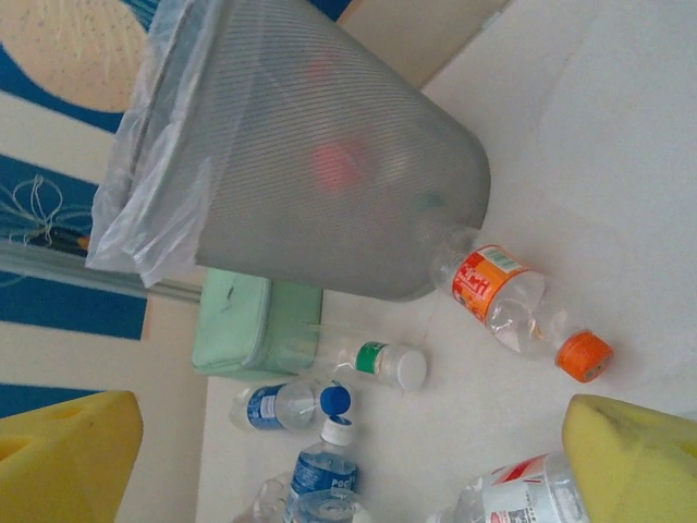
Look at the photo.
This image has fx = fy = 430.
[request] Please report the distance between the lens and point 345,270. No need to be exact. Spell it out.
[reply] Thirty-seven centimetres.
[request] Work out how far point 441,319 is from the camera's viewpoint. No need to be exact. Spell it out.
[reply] Forty-one centimetres.
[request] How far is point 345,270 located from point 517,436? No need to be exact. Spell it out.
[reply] Nineteen centimetres.
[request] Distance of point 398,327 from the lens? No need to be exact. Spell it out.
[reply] Forty-six centimetres.
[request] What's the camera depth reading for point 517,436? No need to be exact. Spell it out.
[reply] Thirty-two centimetres.
